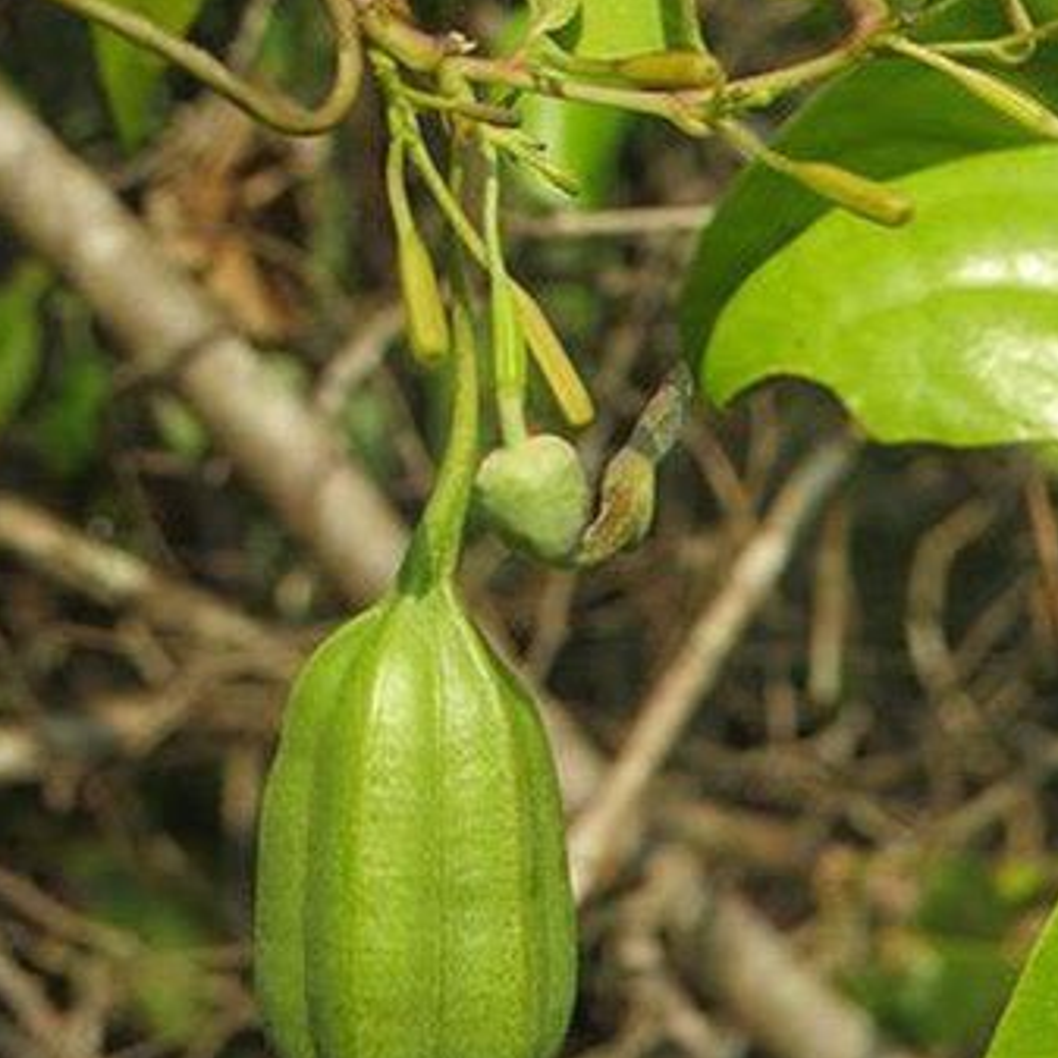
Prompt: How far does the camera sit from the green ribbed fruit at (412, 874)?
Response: 38.5 cm

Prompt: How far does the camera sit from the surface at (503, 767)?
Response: 39.1 cm

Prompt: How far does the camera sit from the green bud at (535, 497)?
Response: 37.9 cm

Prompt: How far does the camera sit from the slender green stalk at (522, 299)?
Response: 39.4 cm

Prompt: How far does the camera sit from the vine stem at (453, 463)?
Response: 40.1 cm

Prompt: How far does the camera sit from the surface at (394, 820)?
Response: 38.6 cm

